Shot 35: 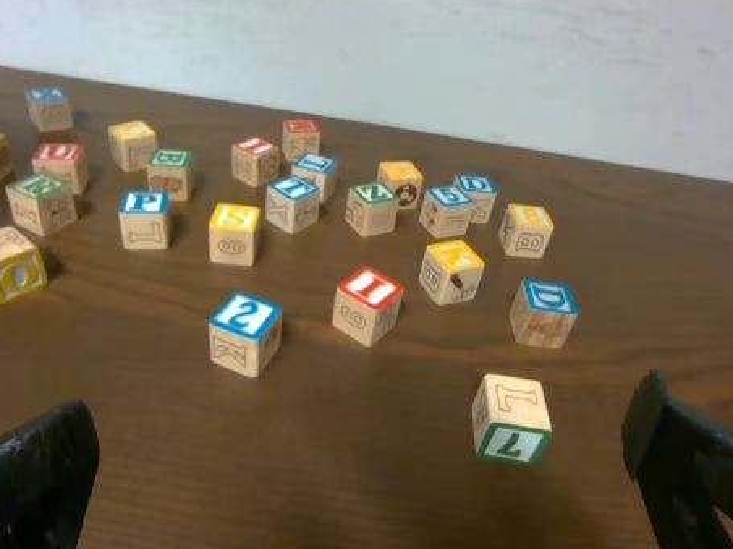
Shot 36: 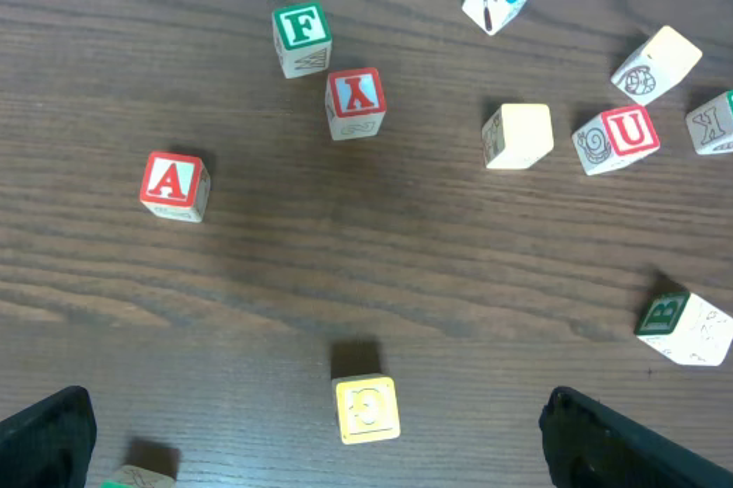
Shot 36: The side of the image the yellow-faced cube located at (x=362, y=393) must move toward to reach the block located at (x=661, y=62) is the right.
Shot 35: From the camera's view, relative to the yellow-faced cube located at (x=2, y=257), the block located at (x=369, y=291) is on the right.
